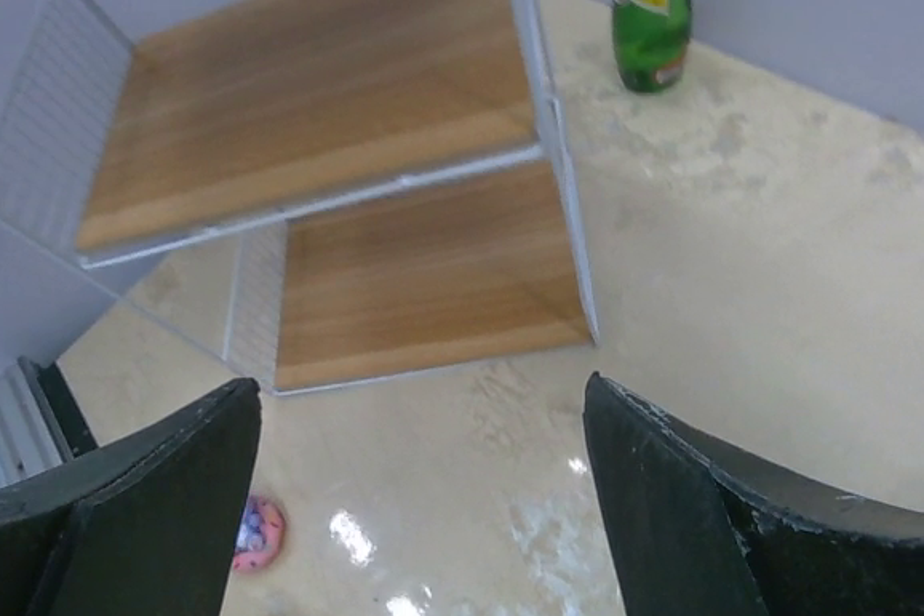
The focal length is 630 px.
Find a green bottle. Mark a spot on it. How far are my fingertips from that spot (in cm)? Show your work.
Where the fingertips would meet: pixel (419, 386), depth ~ 14.9 cm
Green bottle: pixel (653, 13), depth ~ 51.9 cm
Ahead = object depth - fingertip depth = 51.9 - 14.9 = 37.0 cm
Right of the fingertips ~ 19.1 cm
Down from the fingertips ~ -26.5 cm
Distance = sqrt(ahead**2 + right**2 + down**2) = sqrt(37.0**2 + 19.1**2 + (-26.5)**2) = 49.4 cm
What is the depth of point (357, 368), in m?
0.56
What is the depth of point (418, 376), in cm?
55.3
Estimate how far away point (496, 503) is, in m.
0.48
